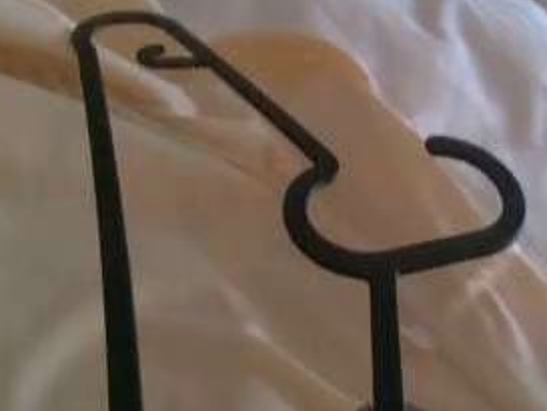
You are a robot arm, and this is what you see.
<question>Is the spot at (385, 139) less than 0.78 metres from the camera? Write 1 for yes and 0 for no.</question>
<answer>1</answer>
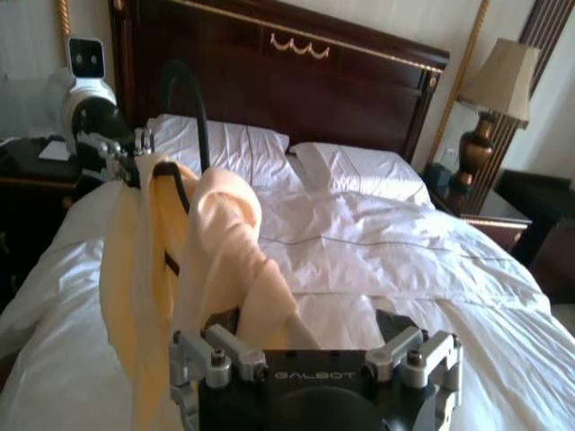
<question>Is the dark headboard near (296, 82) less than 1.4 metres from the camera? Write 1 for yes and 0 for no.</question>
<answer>0</answer>
